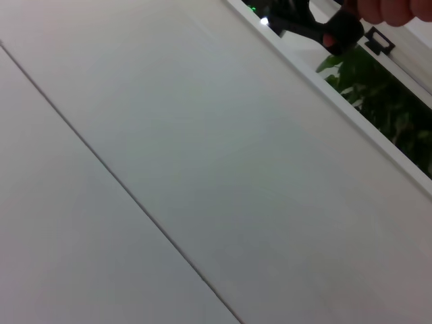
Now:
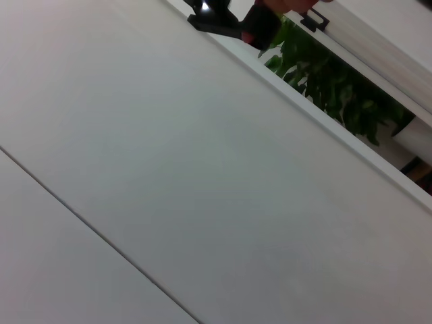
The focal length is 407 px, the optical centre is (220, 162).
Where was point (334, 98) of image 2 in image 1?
[389, 124]
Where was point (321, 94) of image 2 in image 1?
[376, 119]
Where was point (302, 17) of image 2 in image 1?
[367, 39]
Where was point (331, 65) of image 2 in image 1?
[389, 91]
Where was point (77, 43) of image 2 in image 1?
[151, 40]
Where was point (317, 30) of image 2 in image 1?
[381, 53]
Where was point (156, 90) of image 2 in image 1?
[218, 92]
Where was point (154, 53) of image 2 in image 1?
[220, 58]
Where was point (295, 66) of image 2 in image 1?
[352, 88]
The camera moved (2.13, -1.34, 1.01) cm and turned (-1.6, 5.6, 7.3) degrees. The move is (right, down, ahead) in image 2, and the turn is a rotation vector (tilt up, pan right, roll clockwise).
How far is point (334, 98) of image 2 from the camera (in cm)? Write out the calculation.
Same point in image 1: (389, 124)
Lens distortion: small
Without the rotation = (389, 124) rotated by (1.6, -5.6, -7.3) degrees = (338, 96)
Parallax in x = 338 - 334 = 4 px, too small to triangulate
Estimated depth ≈ 342.5 cm
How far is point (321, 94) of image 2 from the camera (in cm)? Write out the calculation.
Same point in image 1: (376, 119)
Lens distortion: small
Without the rotation = (376, 119) rotated by (1.6, -5.6, -7.3) degrees = (325, 93)
Parallax in x = 325 - 321 = 4 px, too small to triangulate
Estimated depth ≈ 349.2 cm
